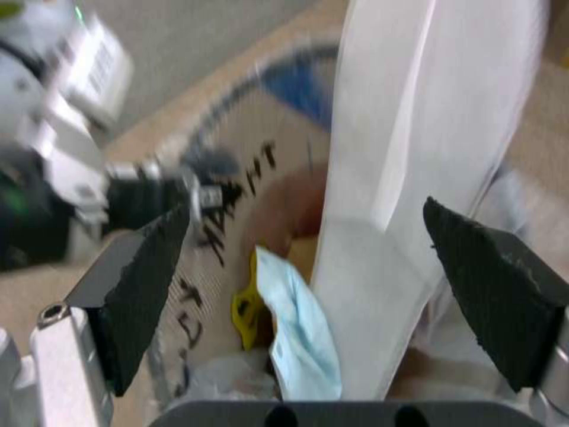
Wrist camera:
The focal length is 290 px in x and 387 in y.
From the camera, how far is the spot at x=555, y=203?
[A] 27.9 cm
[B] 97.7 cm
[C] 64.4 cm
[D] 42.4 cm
C
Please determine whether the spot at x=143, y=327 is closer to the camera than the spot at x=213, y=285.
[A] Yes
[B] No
A
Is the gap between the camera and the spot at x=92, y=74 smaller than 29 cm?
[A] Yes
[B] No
A
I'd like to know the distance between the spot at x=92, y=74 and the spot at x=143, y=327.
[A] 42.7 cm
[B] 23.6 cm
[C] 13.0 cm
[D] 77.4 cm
C
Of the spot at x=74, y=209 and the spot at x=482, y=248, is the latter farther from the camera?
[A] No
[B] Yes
A
